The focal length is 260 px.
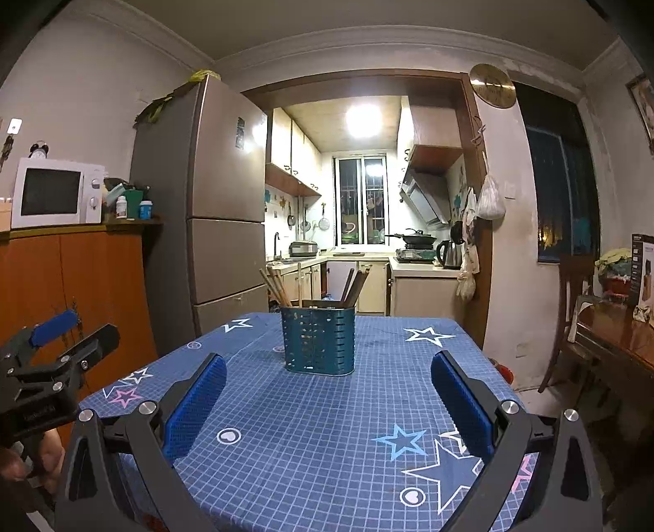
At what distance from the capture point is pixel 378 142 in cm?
311.6

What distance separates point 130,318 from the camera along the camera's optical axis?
0.805 meters

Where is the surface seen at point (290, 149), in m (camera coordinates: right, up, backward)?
(-0.367, 1.175, -2.358)

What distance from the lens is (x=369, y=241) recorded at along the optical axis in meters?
3.706

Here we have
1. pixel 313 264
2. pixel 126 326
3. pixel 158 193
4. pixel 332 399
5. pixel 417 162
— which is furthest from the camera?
pixel 313 264

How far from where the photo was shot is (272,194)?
2.925 m

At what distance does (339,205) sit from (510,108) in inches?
110.87

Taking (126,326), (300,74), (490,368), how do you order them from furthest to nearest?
(300,74) > (126,326) > (490,368)

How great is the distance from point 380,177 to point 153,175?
317.9cm

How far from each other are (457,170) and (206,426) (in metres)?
2.166

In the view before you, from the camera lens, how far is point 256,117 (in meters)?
1.237

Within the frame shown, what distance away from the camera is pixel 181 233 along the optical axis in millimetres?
921

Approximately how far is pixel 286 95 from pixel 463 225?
150.2 cm

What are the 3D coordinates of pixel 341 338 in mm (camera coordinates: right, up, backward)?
(27, -137, -471)

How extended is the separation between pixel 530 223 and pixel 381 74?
4.304 ft

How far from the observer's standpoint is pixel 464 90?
3.839ft

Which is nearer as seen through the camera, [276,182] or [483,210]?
[483,210]

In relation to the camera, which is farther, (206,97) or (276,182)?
(276,182)

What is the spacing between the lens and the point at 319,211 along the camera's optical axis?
144.47 inches

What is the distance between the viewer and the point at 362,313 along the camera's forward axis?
3.244 metres

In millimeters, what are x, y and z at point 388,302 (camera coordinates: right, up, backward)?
(736, -426, -2965)

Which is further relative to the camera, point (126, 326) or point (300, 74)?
point (300, 74)

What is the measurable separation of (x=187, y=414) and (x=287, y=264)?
217.3cm
